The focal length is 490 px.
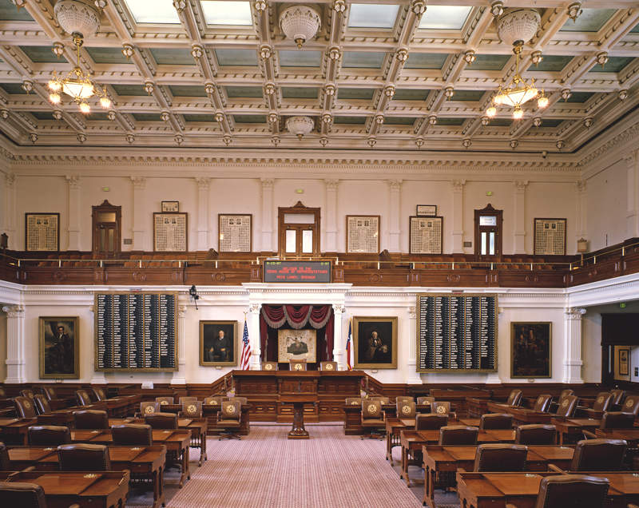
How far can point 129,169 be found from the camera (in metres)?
18.3

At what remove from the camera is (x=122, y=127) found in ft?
55.2

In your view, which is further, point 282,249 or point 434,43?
point 282,249

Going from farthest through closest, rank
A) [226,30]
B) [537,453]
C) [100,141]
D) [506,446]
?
1. [100,141]
2. [226,30]
3. [537,453]
4. [506,446]

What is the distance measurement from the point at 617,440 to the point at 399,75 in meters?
10.5

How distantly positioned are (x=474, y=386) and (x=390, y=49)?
10.0 m

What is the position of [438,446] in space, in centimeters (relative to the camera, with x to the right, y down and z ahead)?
(158, 255, 648)

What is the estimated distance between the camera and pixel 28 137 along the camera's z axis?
17625 millimetres

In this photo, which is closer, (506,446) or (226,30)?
(506,446)

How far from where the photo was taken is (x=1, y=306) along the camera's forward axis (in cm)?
1498

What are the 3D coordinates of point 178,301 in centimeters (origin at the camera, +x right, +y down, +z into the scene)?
(-438, 148, 1520)

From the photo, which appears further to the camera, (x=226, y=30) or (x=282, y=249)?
(x=282, y=249)

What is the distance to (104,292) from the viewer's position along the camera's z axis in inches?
591

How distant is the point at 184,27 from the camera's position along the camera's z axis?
1091 cm

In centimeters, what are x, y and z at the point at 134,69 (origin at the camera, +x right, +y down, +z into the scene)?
(-499, -497, 1322)

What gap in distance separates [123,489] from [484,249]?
16.2 m

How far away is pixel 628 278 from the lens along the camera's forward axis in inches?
479

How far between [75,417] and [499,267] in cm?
1452

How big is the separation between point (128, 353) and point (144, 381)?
1016 mm

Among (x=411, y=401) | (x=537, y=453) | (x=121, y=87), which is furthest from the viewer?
(x=121, y=87)

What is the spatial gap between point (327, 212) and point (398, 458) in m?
11.0

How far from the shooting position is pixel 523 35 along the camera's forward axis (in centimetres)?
1059

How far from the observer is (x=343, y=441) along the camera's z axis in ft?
33.0
